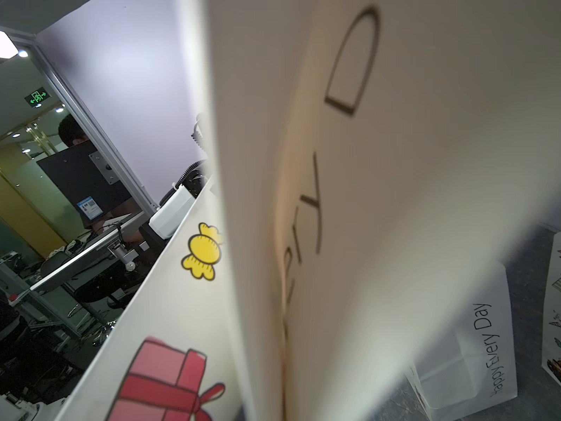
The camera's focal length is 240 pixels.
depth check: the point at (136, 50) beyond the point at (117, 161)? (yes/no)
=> no
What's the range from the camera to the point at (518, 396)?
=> 392 millimetres
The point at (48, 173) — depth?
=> 741 millimetres
